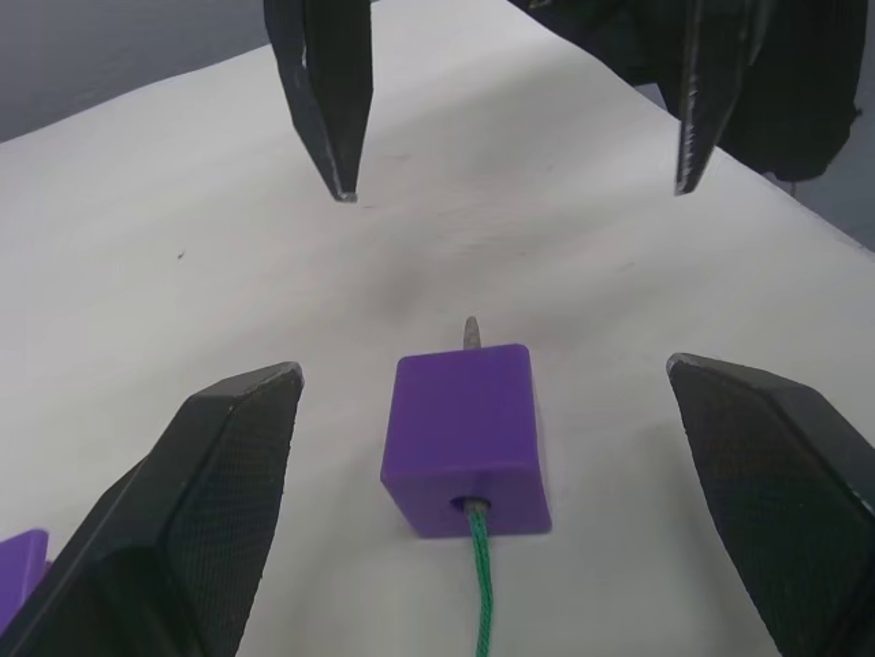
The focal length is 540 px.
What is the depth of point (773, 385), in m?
0.075
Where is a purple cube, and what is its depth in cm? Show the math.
Location: (462, 434)
Edge pixels: (384, 455), (536, 437)
Size in pixels = sqrt((536 - 384)^2 + (455 - 437)^2) = 153 px
Actual size: about 2.7 cm
Depth = focal length * actual size / size in pixels = 540 * 2.7 / 153 = 9.5 cm
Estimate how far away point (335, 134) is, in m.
0.111
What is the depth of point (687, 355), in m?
0.099
